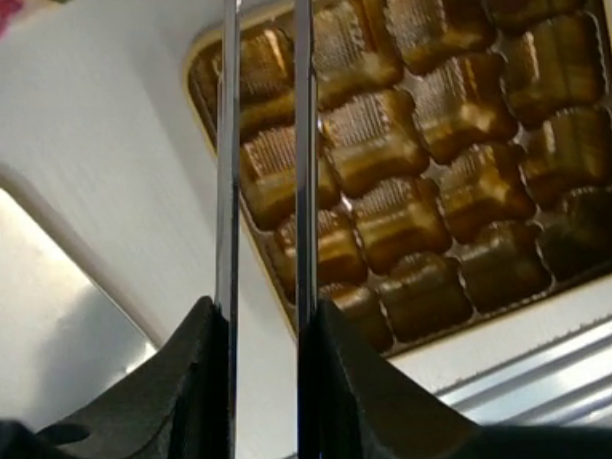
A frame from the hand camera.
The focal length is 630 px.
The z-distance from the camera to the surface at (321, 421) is 11.8 cm.
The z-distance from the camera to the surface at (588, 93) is 29.3 cm.
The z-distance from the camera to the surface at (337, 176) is 29.7 cm.
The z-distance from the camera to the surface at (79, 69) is 30.4 cm.
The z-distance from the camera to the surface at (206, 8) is 30.2 cm.
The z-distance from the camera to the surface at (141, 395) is 8.8 cm.
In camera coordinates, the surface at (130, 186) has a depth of 32.9 cm.
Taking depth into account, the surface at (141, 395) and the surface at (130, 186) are 25.6 cm apart.
